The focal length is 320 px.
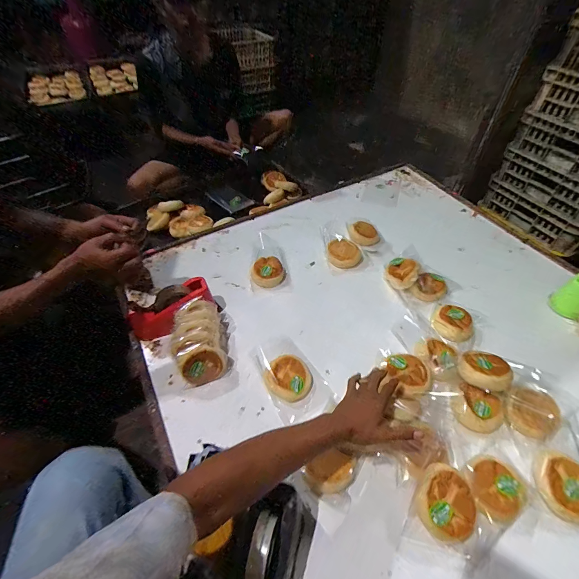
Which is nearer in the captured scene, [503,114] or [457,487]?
[457,487]

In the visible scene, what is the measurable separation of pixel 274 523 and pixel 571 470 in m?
0.516

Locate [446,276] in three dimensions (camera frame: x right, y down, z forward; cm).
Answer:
(46.0, -3.9, 93.3)

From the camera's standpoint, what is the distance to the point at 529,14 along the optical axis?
40.31 inches

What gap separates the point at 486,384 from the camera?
618 millimetres

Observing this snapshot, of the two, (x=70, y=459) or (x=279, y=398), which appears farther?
(x=279, y=398)

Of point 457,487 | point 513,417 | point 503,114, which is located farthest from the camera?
point 503,114

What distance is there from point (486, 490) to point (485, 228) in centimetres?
81.7

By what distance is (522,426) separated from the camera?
605 millimetres

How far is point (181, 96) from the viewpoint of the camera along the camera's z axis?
48.99 inches

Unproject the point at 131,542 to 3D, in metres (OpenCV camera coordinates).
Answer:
(-0.133, 0.213, 0.267)

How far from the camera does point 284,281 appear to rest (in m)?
0.910

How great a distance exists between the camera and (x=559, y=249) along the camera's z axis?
1.158 m

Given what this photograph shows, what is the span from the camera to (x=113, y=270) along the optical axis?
73.2 centimetres

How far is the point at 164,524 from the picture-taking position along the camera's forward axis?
294 mm

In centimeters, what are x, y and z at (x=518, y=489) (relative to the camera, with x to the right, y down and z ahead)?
(38.2, 33.3, 52.9)

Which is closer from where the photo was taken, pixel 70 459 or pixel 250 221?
pixel 70 459

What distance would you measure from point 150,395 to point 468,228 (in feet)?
3.491

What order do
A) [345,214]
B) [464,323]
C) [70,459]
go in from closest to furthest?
[70,459], [464,323], [345,214]

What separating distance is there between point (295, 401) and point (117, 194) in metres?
0.991

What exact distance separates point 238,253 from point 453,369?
0.667m

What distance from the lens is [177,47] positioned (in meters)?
1.164

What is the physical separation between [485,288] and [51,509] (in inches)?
40.46
